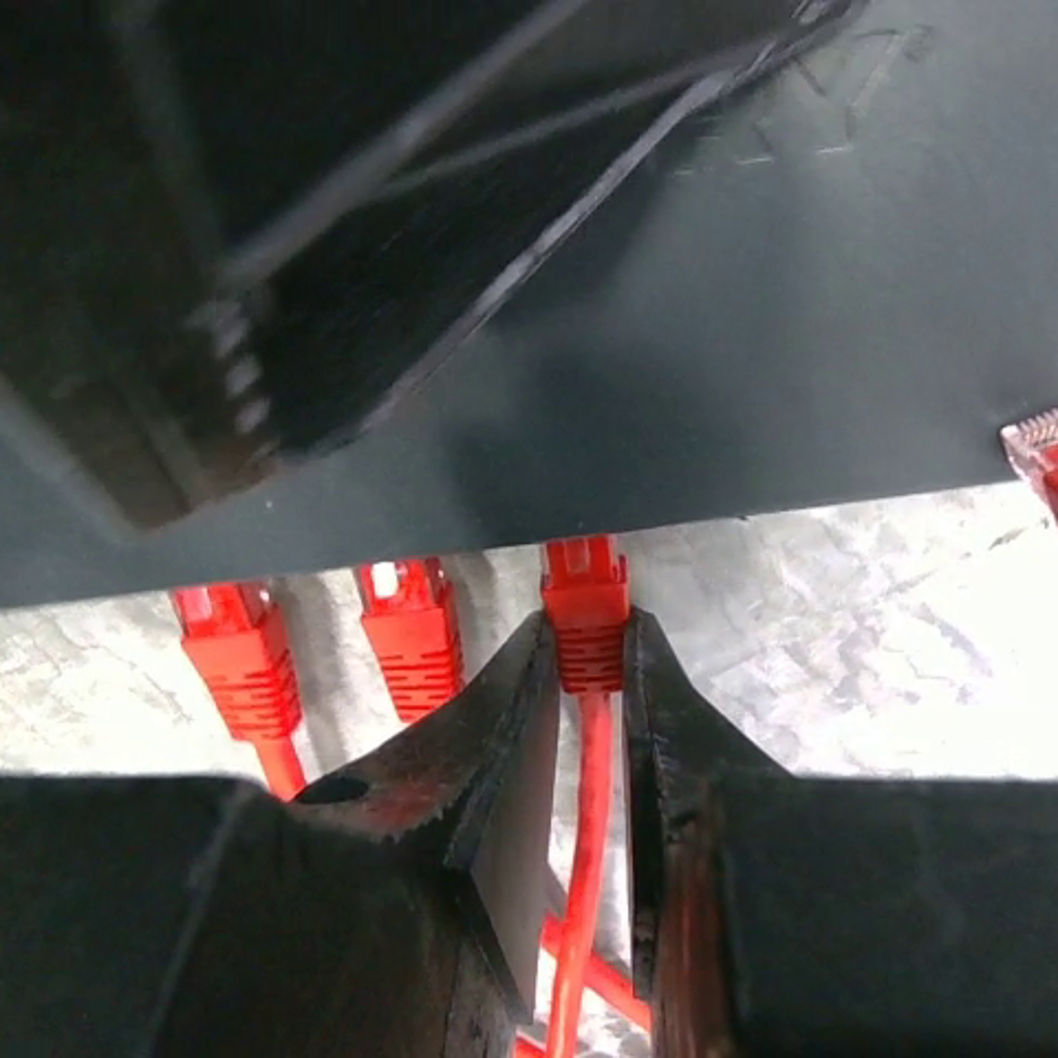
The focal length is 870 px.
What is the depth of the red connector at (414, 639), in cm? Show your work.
True span: about 1.4 cm
Edge pixels: (372, 646), (459, 632)
Span in pixels = sqrt((459 - 372)^2 + (646 - 632)^2) = 88 px
Distance = focal length * true span / span in pixels = 870 * 1.4 / 88 = 13.8 cm
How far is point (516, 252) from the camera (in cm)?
7.1
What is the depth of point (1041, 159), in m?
0.10
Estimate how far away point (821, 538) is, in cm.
14.6
